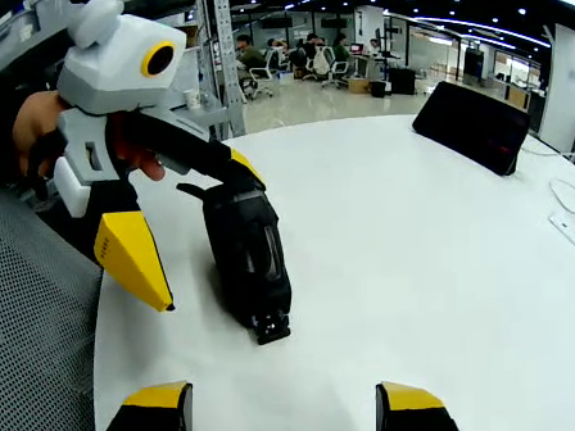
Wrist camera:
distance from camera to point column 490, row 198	313 mm
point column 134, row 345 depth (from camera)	172 mm
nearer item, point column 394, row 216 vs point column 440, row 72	Point column 394, row 216
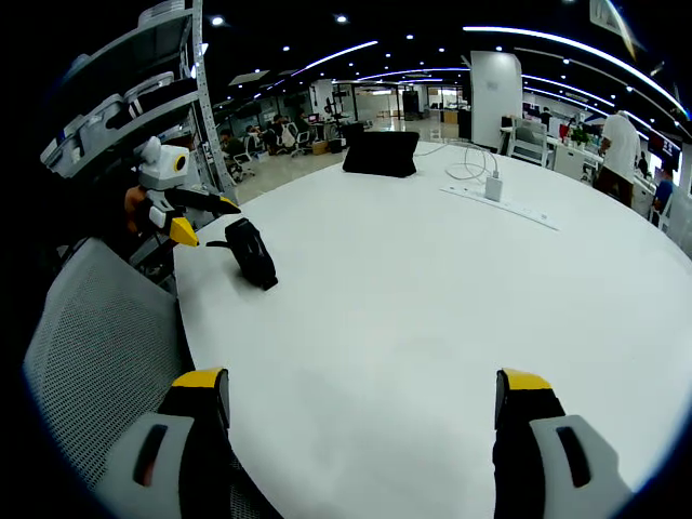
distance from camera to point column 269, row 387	193 mm
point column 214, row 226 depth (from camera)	535 mm
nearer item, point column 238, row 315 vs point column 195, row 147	Point column 238, row 315
